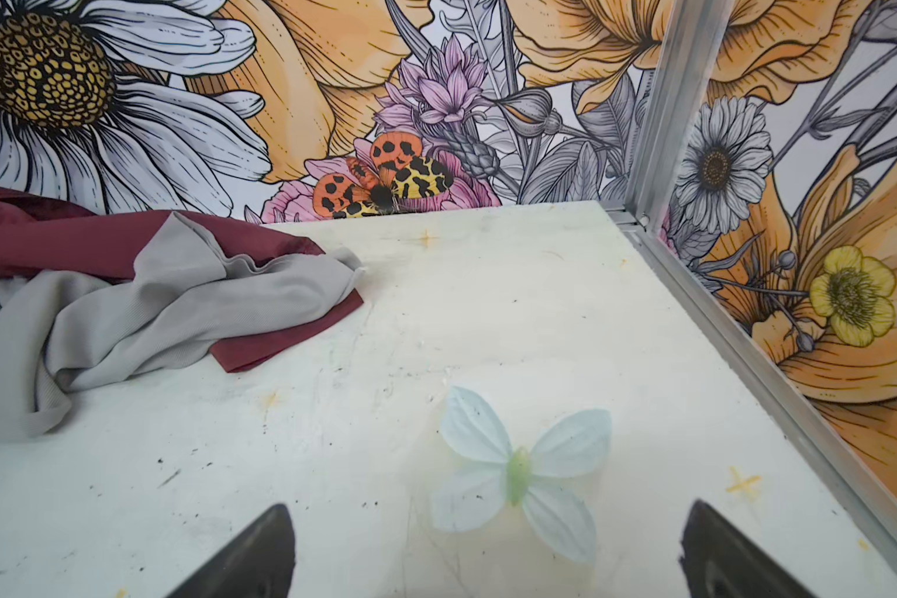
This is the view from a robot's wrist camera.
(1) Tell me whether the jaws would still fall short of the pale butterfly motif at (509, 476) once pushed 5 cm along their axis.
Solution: Yes.
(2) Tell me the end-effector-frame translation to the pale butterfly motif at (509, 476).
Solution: Right 0.014 m; down 0.091 m; forward 0.092 m.
